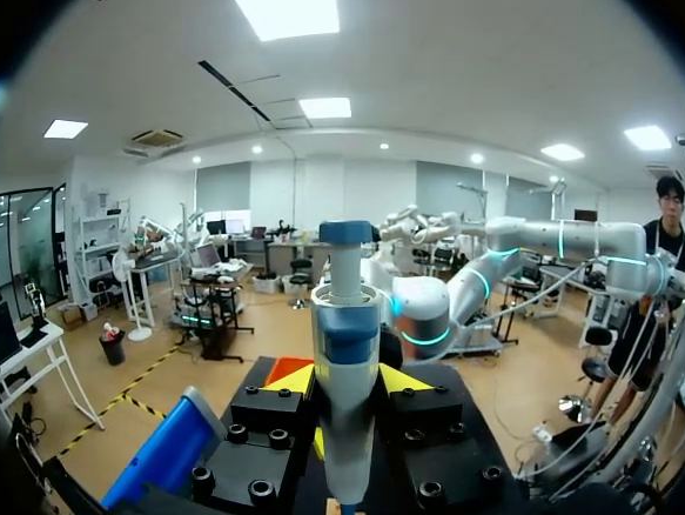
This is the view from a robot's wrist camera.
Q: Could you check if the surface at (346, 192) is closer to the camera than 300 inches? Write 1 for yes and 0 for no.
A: 1
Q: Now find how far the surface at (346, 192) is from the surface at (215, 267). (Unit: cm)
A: 373.4 centimetres
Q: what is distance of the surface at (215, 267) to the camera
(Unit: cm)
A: 198.3 centimetres
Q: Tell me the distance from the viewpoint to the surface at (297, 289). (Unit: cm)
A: 370.8 centimetres
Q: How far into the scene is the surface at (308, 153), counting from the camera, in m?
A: 4.814 metres
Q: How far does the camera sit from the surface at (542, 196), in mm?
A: 4885 millimetres
